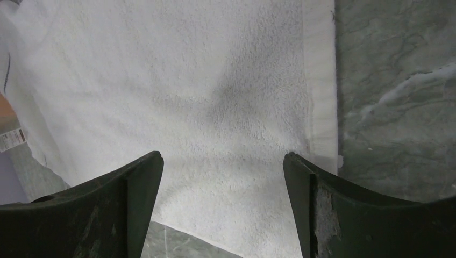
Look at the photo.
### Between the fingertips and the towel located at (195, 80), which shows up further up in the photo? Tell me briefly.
The towel located at (195, 80) is further up in the photo.

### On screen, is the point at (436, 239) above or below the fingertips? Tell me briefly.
In the frame, the point at (436, 239) is below the fingertips.

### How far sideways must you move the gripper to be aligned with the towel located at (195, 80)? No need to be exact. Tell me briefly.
Best guess: 23 mm to the left.

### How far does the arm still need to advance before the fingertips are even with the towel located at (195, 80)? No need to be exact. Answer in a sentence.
The towel located at (195, 80) is 60 mm ahead.

